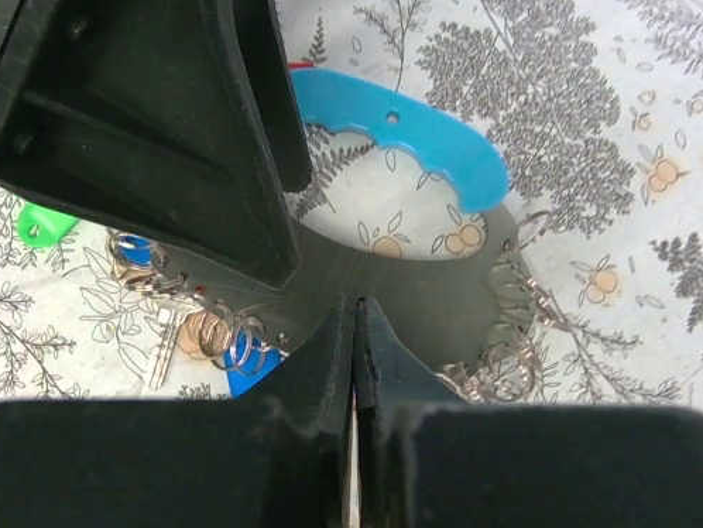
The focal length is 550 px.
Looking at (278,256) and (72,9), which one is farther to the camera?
(278,256)

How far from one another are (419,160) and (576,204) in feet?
0.234

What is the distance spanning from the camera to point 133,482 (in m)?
0.032

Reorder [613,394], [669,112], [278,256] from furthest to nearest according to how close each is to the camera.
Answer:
[669,112], [613,394], [278,256]

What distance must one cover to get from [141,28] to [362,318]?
7.8 cm

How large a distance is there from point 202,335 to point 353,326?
0.126 meters

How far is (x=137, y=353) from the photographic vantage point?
22.7cm

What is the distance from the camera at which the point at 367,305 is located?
0.453 feet

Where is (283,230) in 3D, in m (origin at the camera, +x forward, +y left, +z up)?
(0.146, 0.018, 0.009)

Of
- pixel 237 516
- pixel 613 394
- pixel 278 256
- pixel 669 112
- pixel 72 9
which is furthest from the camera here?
pixel 669 112

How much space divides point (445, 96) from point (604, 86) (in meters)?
0.075

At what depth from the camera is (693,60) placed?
0.253 meters

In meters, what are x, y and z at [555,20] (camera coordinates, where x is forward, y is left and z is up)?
(0.256, -0.097, 0.116)

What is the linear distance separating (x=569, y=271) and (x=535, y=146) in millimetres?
58

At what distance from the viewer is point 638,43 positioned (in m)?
0.255

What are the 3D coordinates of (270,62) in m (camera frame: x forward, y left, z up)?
(0.185, 0.028, 0.068)

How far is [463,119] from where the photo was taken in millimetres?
246

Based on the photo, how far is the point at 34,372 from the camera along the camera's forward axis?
22.5cm

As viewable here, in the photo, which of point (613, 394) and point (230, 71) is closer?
point (230, 71)

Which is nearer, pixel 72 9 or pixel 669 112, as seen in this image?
pixel 72 9

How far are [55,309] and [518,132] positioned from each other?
0.700 feet

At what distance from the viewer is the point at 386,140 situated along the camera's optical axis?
0.241 meters

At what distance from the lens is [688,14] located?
25.8 centimetres
